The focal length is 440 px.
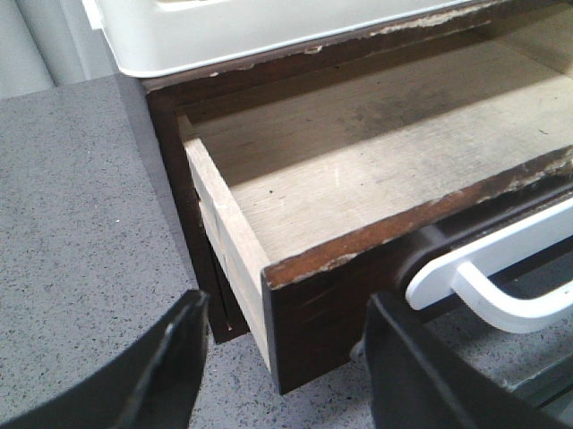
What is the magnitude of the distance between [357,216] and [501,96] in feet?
0.56

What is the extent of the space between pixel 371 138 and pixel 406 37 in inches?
3.52

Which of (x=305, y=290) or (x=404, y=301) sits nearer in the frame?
(x=305, y=290)

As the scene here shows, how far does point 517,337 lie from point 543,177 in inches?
7.51

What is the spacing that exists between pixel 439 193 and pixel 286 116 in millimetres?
125

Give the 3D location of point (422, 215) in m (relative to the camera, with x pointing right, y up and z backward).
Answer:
(0.047, -0.007, -0.153)

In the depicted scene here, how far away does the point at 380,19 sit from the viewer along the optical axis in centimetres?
23.0

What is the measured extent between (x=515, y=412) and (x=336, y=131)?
0.27 m

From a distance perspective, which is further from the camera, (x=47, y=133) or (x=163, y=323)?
(x=47, y=133)

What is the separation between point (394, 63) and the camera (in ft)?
1.26

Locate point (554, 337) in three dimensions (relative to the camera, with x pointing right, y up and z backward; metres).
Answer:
(0.186, -0.098, -0.311)

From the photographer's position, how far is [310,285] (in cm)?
14.2

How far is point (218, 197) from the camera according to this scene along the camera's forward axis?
19.2 cm

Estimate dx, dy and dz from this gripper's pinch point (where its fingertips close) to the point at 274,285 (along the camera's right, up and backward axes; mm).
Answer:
(-4, 5, -20)

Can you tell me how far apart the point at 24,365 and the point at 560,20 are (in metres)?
0.49

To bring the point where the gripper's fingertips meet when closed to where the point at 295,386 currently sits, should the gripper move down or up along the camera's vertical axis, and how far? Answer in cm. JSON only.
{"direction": "down", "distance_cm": 4.5}

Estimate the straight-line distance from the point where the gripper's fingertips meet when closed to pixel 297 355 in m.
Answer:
0.06

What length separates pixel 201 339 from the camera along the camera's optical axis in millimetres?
106

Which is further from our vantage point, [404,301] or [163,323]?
[404,301]

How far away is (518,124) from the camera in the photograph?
12.43 inches

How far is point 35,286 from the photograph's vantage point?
379 mm

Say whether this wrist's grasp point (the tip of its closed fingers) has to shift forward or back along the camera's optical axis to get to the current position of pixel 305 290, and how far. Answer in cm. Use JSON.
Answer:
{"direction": "forward", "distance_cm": 2.7}

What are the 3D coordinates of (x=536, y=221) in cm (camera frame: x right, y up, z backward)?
(9.8, -1.0, -17.5)

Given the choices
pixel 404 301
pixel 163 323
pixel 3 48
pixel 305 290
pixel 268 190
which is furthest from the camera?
pixel 3 48

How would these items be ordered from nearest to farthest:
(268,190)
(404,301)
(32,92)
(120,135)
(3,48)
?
(404,301) < (268,190) < (120,135) < (3,48) < (32,92)

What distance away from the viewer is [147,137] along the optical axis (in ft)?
0.85

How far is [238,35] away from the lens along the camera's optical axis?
202 millimetres
